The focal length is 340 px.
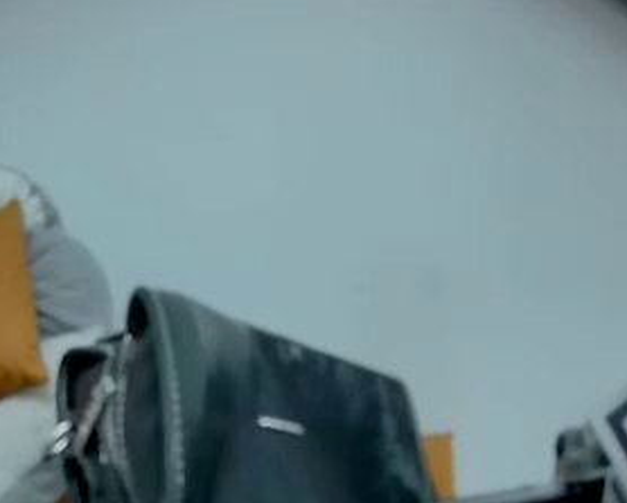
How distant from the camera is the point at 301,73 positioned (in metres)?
0.997

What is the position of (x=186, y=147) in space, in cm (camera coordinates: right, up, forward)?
(-30.5, 28.2, 88.1)

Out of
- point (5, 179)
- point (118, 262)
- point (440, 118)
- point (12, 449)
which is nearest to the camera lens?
point (12, 449)

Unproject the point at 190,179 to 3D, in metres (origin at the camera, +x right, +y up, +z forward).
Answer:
(-0.292, 0.193, 0.859)

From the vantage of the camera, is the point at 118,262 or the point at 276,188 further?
the point at 276,188

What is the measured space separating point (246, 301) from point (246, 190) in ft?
0.899

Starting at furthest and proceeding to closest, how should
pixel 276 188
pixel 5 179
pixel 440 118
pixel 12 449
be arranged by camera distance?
pixel 440 118 > pixel 276 188 > pixel 5 179 > pixel 12 449

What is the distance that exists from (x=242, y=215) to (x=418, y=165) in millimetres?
471

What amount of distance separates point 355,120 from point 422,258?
0.385 metres

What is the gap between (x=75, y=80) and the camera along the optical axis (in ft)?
2.924

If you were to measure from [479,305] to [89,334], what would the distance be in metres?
0.897

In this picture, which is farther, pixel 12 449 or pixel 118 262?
pixel 118 262

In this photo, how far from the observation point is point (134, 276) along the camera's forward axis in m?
0.767

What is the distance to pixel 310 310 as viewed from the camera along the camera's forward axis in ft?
2.704

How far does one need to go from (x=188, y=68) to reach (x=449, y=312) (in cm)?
92.9

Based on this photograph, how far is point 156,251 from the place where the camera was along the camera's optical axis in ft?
2.606

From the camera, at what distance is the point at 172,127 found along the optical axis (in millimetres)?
890

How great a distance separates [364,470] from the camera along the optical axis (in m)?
0.187

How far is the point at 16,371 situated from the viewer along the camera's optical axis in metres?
0.295

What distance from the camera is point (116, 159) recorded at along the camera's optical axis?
2.760ft

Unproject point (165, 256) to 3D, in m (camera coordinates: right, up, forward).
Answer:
(-0.347, 0.004, 0.795)

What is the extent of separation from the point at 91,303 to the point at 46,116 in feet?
2.446

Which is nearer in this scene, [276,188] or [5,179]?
[5,179]
